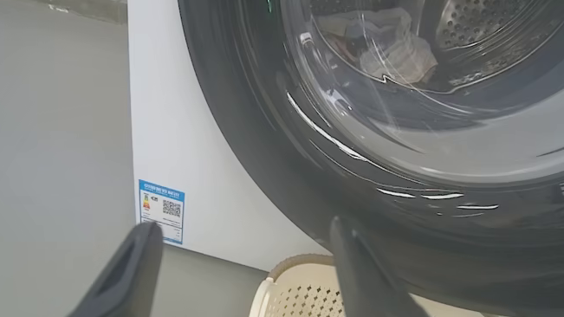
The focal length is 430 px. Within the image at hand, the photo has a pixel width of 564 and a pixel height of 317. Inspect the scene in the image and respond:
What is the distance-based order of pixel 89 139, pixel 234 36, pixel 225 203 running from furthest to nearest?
1. pixel 89 139
2. pixel 225 203
3. pixel 234 36

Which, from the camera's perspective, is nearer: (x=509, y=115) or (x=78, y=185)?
(x=509, y=115)

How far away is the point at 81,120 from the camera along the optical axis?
821mm

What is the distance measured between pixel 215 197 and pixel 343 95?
0.218 m

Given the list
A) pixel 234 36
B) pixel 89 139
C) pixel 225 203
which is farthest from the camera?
pixel 89 139

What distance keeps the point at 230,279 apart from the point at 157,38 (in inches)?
13.88

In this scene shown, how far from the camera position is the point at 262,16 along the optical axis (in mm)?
374

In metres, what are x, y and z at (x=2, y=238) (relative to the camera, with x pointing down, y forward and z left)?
(0.115, 0.579, 0.398)

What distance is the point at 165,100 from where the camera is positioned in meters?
0.462

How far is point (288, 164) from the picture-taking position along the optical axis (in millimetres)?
428

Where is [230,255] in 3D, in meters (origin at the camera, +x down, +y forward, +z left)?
(0.137, 0.597, 0.072)

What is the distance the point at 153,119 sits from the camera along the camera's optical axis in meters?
0.481

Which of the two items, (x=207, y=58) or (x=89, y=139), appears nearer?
(x=207, y=58)

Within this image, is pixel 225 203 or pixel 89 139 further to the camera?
pixel 89 139

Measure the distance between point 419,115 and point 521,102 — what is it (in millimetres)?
95

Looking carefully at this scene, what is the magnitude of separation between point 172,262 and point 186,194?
0.130 m

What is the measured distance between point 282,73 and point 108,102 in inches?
24.00

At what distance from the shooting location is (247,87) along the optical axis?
1.316ft

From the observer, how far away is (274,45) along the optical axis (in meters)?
0.390

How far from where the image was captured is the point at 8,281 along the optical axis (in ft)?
1.751

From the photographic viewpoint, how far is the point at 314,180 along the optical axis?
42.7 cm

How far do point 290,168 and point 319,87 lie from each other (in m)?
0.085

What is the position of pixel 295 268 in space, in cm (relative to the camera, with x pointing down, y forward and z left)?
(12.5, 48.5, -1.5)
